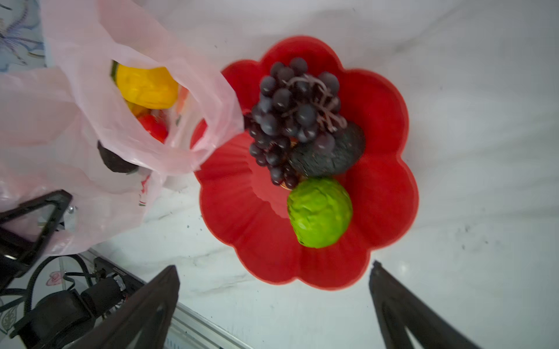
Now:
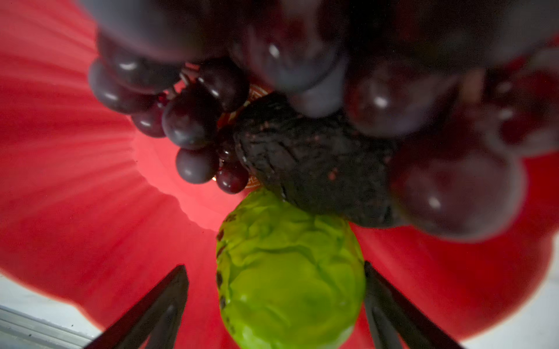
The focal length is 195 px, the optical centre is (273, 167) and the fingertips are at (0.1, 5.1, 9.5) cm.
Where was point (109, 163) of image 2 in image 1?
[243, 187]
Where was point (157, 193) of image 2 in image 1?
[261, 201]
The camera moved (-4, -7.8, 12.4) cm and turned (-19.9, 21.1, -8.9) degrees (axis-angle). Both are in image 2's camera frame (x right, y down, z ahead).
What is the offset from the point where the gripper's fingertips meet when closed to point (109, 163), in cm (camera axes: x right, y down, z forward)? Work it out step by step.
Match in image 1: (243, 187)
Lens distortion: small
Corrected for the turn = (243, 187) rotated by (19.9, -21.1, 8.9) degrees = (161, 103)
Shift in y = 103 - 163 = -60 px
Pixels from centre = 103 - 167 = -64 px
Depth = (focal length · move down - pixels from centre · move ahead) / shift = (195 · (-7.8) - (-64) · 12.4) / (-60) = (-1521 - (-793.6)) / (-60) = -727.4 / (-60) = 12.1 cm
Right of the camera = (x - centre x) · depth / focal length = (109 - 273) · 12.1 / 195 = -10.2 cm
Down from the camera = (y - centre y) · depth / focal length = (163 - 167) · 12.1 / 195 = -0.2 cm
From the fingertips = (right, down, depth) - fingertips = (-10.2, -0.2, 12.1) - (0.1, 5.1, 9.5) = (-10.3, -5.3, 2.6) cm
Between the fingers? no
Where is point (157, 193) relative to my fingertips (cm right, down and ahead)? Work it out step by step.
Match in image 1: (261, 201)
Lens distortion: small
Corrected for the turn = (261, 201) rotated by (19.9, -21.1, 8.9) degrees = (183, 123)
Shift in y = 123 - 193 = -70 px
Pixels from centre = 123 - 167 = -44 px
Depth = (focal length · move down - pixels from centre · move ahead) / shift = (195 · (-7.8) - (-44) · 12.4) / (-70) = (-1521 - (-545.6)) / (-70) = -975.4 / (-70) = 13.9 cm
Right of the camera ≈ -8.2 cm
Down from the camera ≈ 1.7 cm
From the fingertips = (right, down, depth) - fingertips = (-8.2, 1.7, 13.9) - (0.1, 5.1, 9.5) = (-8.3, -3.4, 4.4) cm
Between the fingers? no
